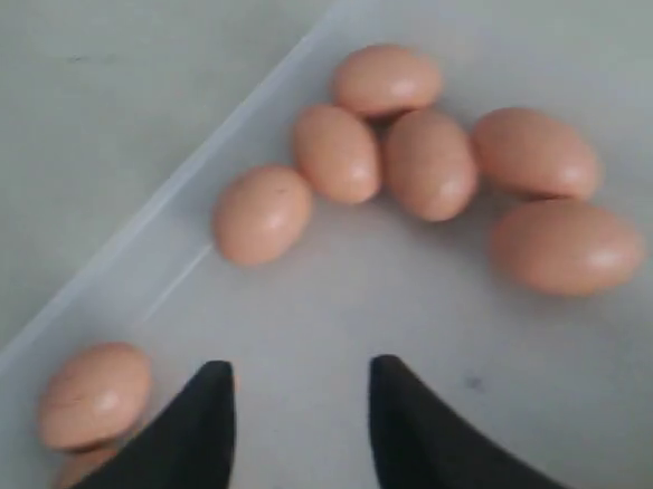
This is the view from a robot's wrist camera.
Q: Determine if the speckled brown egg seen at <95, 399> is positioned left of the end effector. Return JSON.
A: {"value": true}
Q: How far past the fingertips, in the pointing direction, is the speckled brown egg seen at <95, 399>? Measure in inches. Return JSON.
A: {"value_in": 4.1}
